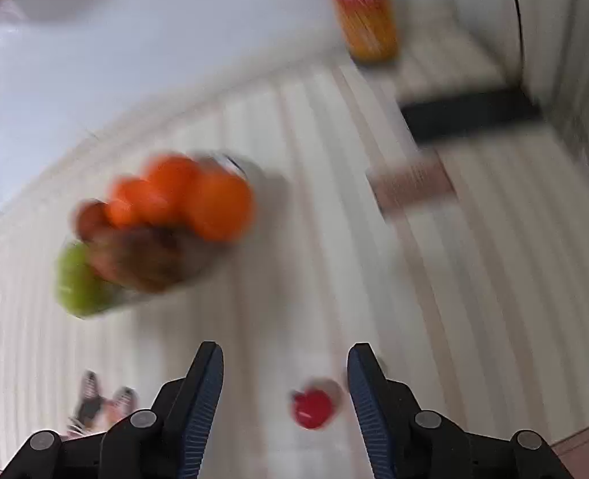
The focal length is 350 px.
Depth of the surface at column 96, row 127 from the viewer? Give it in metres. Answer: 0.446
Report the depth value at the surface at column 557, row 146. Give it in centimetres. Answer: 27.9
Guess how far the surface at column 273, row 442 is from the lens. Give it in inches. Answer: 9.9
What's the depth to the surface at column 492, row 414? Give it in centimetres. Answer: 21.0
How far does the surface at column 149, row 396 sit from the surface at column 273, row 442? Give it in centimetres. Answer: 13.7
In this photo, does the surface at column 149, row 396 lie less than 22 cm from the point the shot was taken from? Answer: nope
